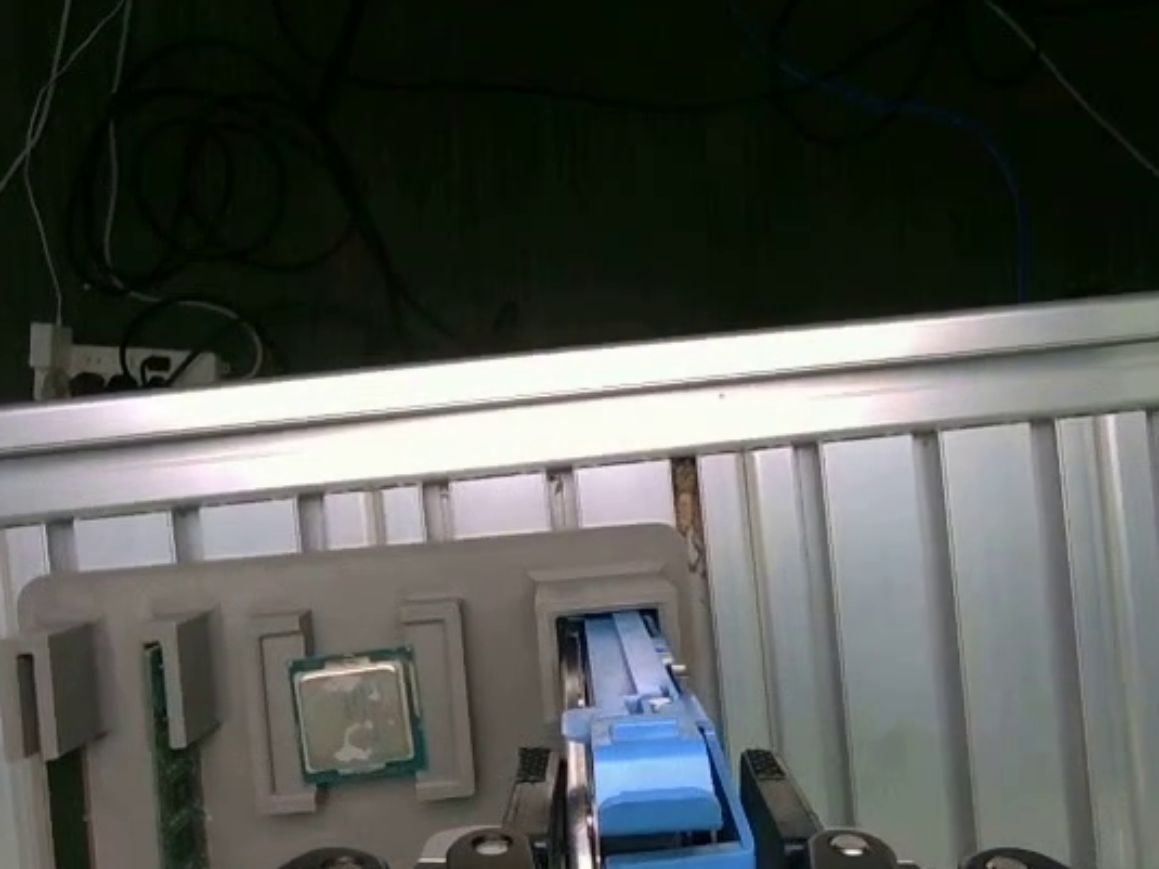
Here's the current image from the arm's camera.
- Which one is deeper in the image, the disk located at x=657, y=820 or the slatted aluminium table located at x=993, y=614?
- The slatted aluminium table.
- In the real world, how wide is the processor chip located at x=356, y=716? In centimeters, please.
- Approx. 3.6 cm.
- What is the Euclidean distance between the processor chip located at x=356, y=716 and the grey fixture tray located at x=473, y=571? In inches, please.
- Approx. 2.1 in.
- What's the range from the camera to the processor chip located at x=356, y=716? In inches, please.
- Approx. 9.9 in.
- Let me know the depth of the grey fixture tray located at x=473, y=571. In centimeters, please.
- Approx. 26.5 cm.
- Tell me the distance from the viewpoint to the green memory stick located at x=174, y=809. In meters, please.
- Approx. 0.243 m.
